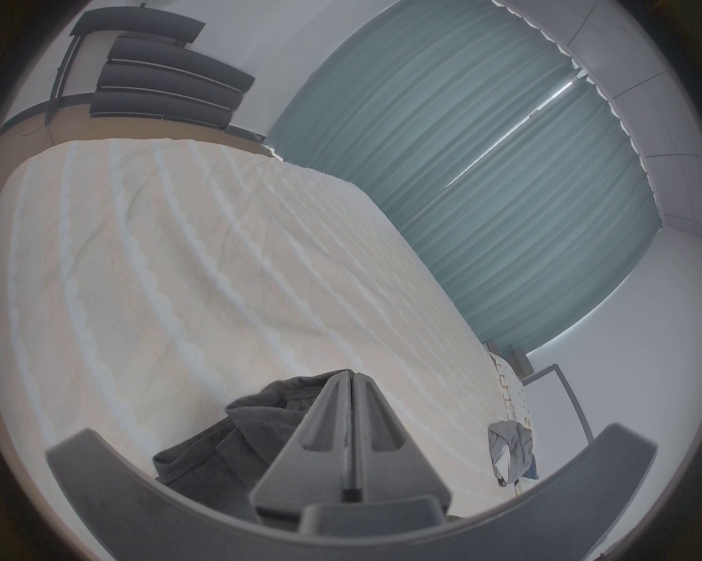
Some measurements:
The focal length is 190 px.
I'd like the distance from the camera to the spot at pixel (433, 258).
1444 mm.

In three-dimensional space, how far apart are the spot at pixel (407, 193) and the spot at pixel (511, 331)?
1528 mm.

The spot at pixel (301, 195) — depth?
476 mm.

